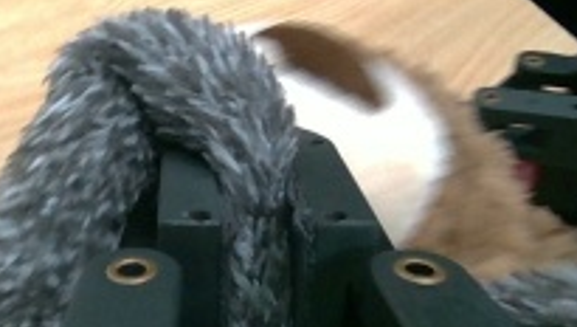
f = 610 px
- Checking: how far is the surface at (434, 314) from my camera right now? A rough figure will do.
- ~0.07m
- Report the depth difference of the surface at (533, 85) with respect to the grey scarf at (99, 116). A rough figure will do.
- ~0.12m
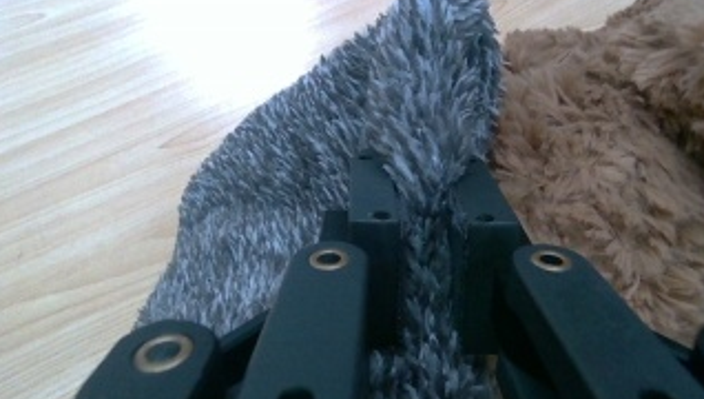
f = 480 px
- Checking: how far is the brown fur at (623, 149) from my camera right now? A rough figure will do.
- ~0.13m
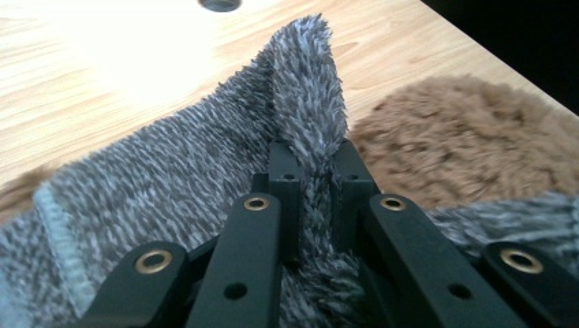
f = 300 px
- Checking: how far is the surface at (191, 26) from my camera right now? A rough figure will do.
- ~0.31m
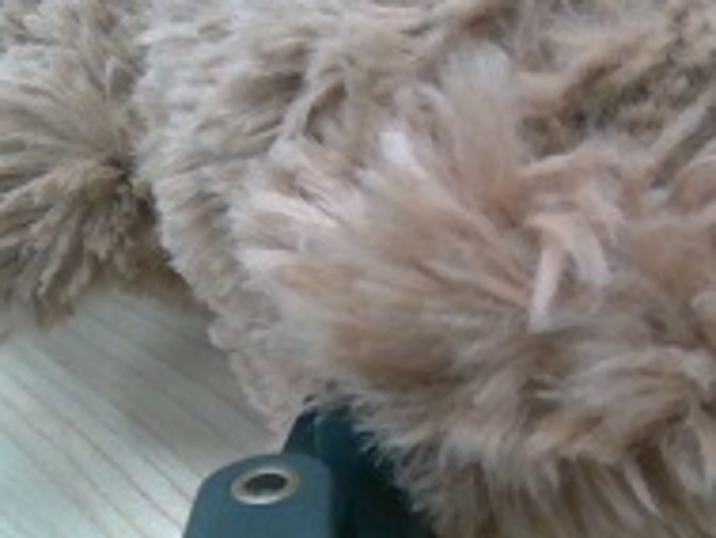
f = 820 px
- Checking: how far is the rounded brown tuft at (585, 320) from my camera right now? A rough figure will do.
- ~0.06m
